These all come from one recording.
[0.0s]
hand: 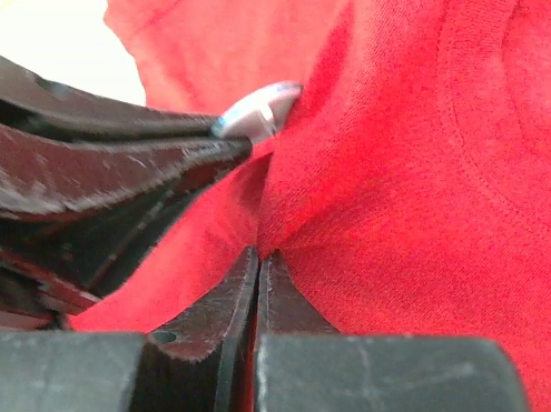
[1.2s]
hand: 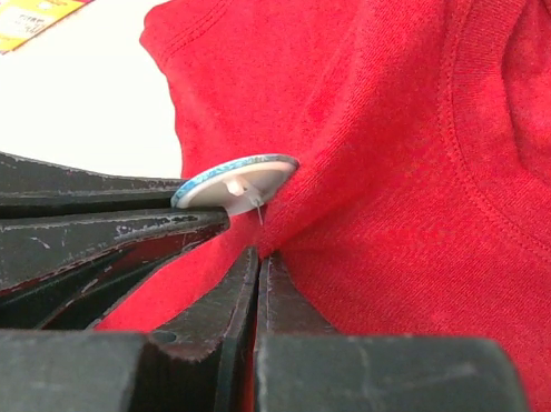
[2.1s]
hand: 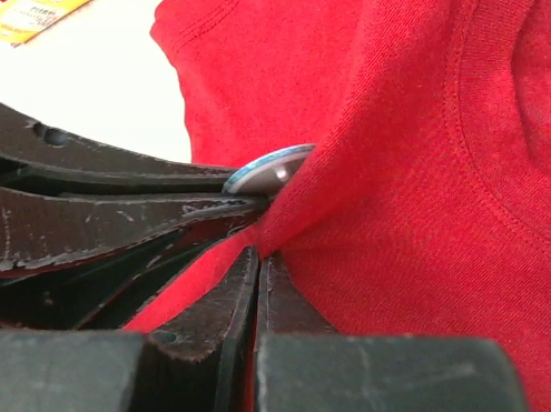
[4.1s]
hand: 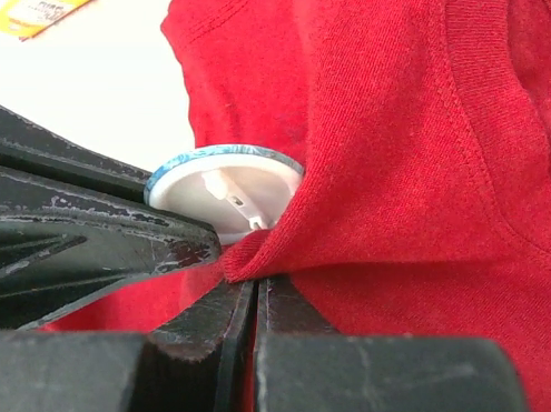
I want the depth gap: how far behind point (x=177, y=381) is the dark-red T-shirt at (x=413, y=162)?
approximately 7.4cm
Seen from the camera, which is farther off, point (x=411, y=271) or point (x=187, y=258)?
point (x=411, y=271)
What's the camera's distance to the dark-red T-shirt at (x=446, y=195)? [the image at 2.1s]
approximately 16.7cm
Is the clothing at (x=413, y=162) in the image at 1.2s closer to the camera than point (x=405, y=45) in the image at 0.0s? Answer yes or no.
no
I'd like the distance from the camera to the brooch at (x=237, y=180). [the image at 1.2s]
approximately 13.2cm
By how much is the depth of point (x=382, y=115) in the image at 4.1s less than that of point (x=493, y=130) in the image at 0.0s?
5.0cm
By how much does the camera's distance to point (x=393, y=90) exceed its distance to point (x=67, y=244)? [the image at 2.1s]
approximately 3.8cm
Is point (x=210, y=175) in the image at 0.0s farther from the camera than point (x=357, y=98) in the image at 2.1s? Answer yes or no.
yes
